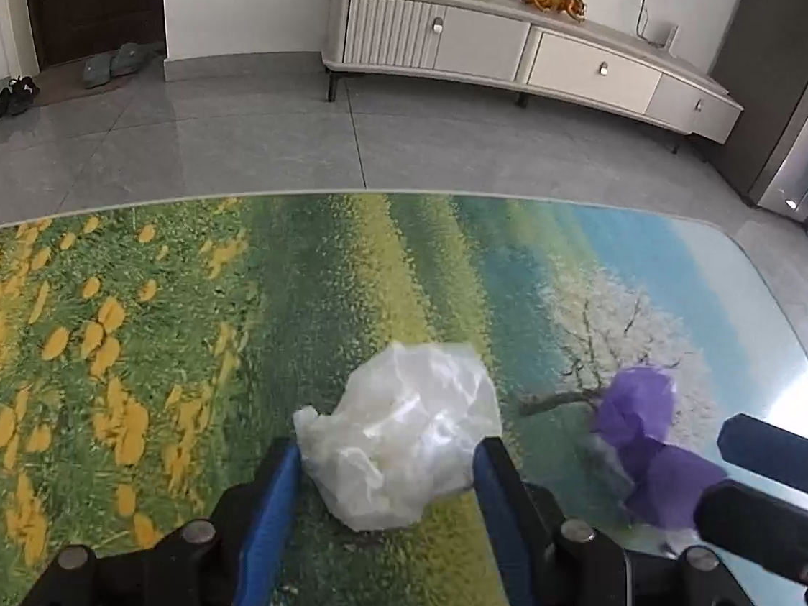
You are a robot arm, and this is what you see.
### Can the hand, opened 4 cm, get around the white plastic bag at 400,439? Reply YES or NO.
NO

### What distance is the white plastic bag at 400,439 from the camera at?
11.9 cm

